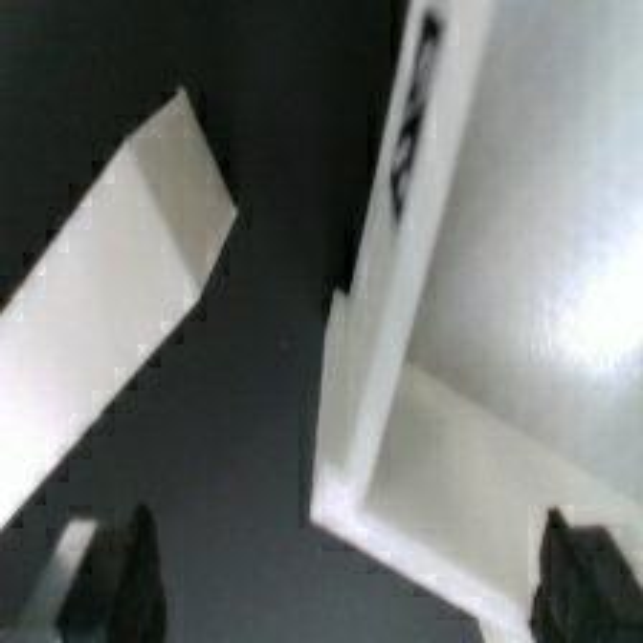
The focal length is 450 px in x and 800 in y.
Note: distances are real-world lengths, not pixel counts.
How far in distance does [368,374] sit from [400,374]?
0.044 m

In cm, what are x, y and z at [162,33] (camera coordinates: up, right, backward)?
(3.8, -3.9, -10.8)

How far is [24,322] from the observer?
93 mm

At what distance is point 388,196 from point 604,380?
7.2 cm

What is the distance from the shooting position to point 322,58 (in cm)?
10.8

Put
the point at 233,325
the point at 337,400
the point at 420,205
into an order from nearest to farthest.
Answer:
the point at 420,205 → the point at 337,400 → the point at 233,325

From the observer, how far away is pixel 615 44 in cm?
10.1

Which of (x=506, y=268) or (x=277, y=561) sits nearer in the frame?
(x=506, y=268)

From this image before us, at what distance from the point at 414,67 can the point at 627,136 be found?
0.056 m

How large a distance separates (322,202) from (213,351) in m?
0.039

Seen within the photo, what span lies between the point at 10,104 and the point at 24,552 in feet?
0.272

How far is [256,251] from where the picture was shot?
0.120 m

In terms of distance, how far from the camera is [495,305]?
118mm

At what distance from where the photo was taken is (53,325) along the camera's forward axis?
0.305 feet

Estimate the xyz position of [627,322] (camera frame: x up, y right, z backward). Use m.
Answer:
(-0.001, 0.078, -0.117)

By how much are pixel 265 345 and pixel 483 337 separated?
5.9cm

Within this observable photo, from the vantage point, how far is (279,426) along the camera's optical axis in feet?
0.431

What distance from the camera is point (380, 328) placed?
0.249 feet

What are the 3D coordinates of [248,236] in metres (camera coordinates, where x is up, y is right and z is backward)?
(0.012, -0.020, -0.119)

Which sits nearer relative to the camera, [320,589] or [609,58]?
[609,58]

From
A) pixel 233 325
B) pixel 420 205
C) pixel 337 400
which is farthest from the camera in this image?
pixel 233 325

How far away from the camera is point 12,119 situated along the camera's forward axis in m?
0.115
